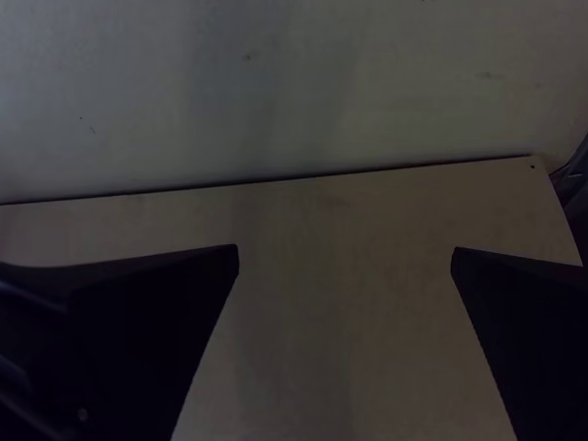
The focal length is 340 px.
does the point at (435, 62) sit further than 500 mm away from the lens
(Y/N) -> N.
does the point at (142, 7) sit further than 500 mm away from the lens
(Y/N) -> N.
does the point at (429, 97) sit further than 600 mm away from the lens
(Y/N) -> N.
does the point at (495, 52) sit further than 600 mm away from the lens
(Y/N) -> N.
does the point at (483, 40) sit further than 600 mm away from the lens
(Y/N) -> N.
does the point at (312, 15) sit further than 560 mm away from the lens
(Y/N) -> N.
